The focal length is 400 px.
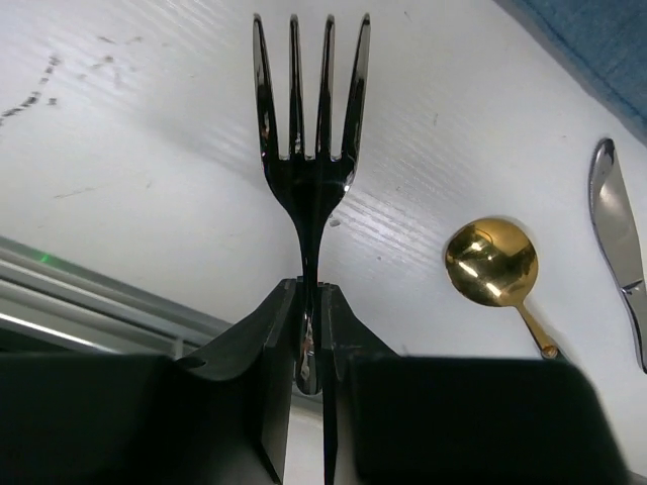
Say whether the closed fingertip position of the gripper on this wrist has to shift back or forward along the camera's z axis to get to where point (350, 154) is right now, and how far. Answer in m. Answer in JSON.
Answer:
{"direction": "back", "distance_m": 0.025}

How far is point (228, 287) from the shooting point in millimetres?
200

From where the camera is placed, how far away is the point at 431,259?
19.4cm

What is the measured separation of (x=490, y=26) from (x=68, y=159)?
0.545 ft

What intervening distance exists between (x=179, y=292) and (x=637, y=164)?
0.22 m

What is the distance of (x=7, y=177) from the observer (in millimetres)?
161

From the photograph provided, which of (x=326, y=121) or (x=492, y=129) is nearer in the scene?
(x=326, y=121)

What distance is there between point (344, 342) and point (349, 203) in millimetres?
95

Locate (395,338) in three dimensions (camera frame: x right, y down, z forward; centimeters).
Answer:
(4.1, 5.3, 22.8)

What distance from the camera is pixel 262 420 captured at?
0.261 ft

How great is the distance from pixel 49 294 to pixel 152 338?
0.06 meters

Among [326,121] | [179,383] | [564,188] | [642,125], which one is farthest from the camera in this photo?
[564,188]

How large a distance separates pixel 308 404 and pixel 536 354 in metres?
0.14

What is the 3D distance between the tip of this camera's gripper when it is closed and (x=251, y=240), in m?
0.05

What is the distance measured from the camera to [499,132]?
158 millimetres

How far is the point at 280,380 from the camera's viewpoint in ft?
0.35

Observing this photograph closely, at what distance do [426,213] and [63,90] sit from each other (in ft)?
0.50

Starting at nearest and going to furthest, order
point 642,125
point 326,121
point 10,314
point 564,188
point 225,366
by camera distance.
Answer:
point 225,366, point 326,121, point 642,125, point 564,188, point 10,314

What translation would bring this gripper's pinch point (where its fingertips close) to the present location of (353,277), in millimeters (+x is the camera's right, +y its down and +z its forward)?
(21, -1, 50)

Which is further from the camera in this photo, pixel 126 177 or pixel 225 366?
pixel 126 177

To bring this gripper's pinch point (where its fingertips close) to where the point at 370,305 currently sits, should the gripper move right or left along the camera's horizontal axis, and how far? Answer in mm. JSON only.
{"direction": "right", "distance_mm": 31}

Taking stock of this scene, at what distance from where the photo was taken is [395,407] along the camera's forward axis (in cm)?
3.2

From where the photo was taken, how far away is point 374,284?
0.665ft

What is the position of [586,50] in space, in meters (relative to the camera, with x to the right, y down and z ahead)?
(0.090, -0.068, 0.135)

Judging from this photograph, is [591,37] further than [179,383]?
Yes

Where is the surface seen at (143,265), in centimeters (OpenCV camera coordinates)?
(-8.7, 0.9, 19.0)

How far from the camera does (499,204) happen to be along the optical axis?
17.8 centimetres
